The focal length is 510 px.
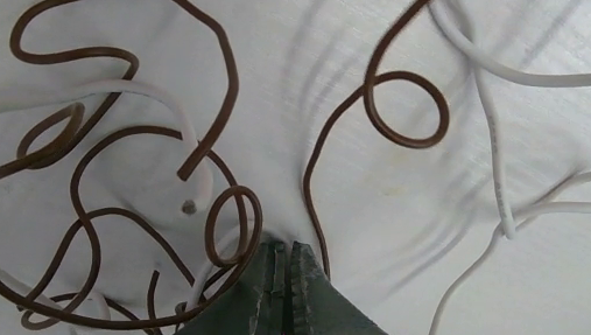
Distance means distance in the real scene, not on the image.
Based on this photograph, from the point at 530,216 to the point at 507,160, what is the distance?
25mm

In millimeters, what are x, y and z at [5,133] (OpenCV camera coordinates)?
(-69, -8, 120)

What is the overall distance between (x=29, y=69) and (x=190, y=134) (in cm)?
3.8

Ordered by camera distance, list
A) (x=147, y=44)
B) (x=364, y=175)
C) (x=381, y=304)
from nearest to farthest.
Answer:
(x=147, y=44) < (x=364, y=175) < (x=381, y=304)

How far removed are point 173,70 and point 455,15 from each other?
6.5 cm

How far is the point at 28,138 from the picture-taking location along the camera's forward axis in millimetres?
121

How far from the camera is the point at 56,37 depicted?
0.11m

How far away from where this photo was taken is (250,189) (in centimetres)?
13.7

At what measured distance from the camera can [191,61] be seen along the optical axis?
115 millimetres

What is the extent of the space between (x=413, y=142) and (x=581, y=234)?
2.84 inches

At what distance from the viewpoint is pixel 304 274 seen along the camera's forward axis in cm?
11.3

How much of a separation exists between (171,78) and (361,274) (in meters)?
0.09

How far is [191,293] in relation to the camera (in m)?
0.15

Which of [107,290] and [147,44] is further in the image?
[107,290]

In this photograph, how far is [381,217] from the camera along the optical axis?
14.7 cm

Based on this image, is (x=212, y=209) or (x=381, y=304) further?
(x=381, y=304)

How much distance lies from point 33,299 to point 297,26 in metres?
0.11

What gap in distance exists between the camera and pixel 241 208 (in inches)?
5.48

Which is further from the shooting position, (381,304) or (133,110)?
(381,304)

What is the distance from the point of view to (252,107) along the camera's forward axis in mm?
123

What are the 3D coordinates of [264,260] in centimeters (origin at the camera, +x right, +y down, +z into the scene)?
(-0.8, 2.3, 12.5)

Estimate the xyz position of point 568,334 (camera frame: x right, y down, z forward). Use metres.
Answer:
(0.106, 0.065, 0.193)

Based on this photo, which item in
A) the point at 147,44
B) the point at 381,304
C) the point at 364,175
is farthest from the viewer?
the point at 381,304
